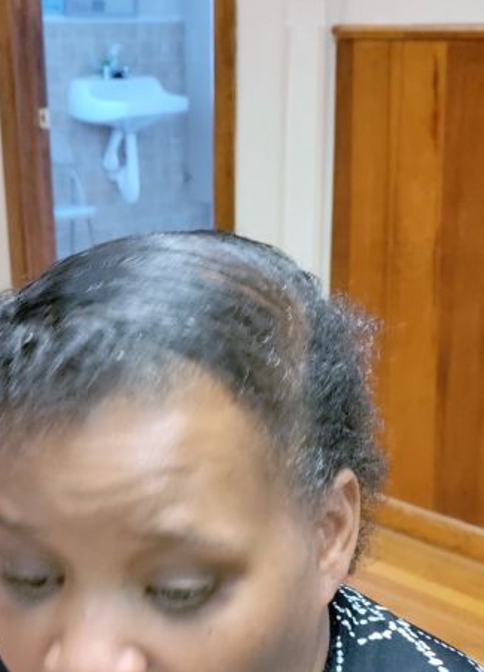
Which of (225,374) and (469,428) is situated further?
(469,428)

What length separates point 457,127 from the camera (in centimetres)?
285

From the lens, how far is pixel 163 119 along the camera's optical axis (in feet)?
19.6

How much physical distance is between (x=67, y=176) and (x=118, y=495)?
5.26 metres

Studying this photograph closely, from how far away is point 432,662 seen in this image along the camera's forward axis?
27.8 inches

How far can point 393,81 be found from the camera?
2.97 m

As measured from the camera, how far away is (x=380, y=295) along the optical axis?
3.12 m

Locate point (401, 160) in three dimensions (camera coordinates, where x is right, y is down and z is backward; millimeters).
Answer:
(389, -422, -2992)

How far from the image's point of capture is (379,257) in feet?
10.2

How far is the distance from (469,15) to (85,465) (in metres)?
2.44

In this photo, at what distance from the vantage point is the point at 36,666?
575mm

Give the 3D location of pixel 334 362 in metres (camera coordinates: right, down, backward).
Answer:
(0.05, 0.02, -0.65)

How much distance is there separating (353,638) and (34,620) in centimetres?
22

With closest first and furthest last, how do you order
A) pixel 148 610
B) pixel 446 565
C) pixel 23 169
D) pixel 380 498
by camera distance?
1. pixel 148 610
2. pixel 380 498
3. pixel 446 565
4. pixel 23 169

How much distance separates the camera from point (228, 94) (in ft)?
10.9

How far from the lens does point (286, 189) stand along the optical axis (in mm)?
3239

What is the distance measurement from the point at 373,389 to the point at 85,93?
16.3ft

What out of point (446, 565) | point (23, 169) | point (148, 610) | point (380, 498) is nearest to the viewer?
point (148, 610)

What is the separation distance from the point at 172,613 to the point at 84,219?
545 cm

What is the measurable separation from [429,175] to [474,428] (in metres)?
0.62

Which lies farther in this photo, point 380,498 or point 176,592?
point 380,498

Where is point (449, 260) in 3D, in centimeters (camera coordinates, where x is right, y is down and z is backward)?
(50, -18, -293)

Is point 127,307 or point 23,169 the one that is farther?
point 23,169
